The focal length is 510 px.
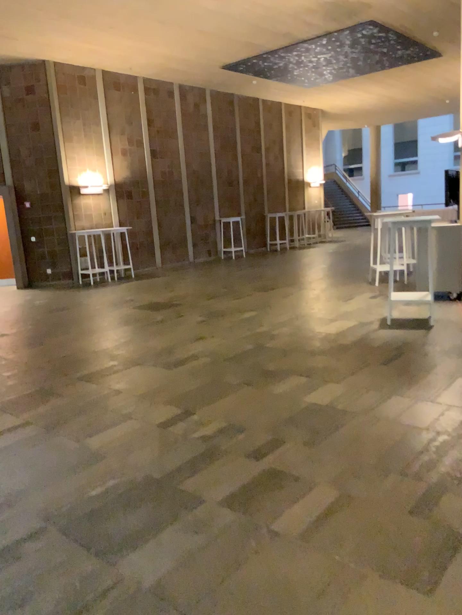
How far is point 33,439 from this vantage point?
3430 millimetres

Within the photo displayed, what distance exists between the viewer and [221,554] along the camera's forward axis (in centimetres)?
217

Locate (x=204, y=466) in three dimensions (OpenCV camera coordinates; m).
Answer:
(-0.15, 0.94, 2.92)

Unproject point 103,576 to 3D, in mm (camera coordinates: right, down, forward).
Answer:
(-517, 1128, 2088)

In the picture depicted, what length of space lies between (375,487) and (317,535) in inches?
19.3

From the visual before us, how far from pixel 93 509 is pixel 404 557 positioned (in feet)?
4.80

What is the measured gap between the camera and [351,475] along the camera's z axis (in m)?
2.71

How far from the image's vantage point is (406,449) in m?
2.94

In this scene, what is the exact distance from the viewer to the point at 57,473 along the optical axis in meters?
2.93

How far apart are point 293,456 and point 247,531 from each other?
720 millimetres

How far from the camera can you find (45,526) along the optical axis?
2.44 meters

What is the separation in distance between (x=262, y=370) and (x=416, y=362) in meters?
1.33

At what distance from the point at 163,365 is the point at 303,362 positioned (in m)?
1.30

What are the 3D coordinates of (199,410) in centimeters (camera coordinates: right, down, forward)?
(-22, 80, 370)

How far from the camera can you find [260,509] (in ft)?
8.13

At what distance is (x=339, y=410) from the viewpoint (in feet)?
11.6

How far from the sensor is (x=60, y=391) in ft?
14.1
